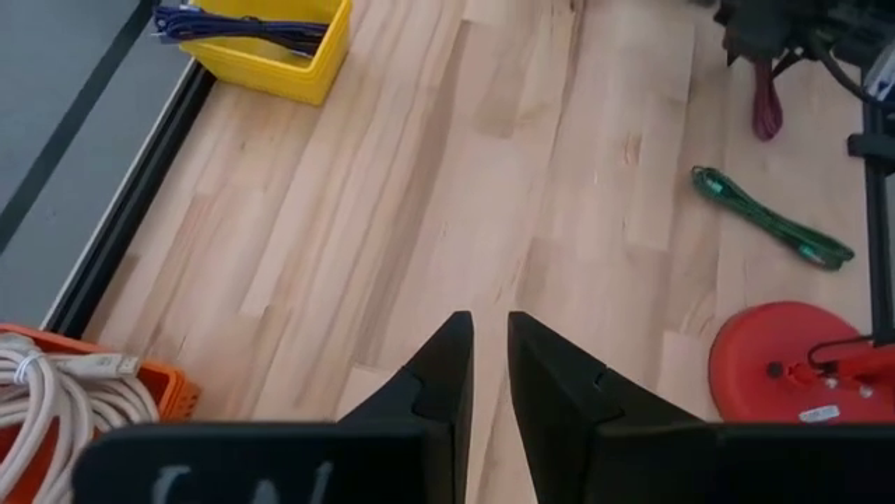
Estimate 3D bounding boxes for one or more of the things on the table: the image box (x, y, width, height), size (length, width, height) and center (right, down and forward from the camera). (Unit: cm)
1. green cable bundle: [691, 167, 163, 103]; [16.6, 3.2, 1.5]; [32.4, -3.4, 45.7] cm

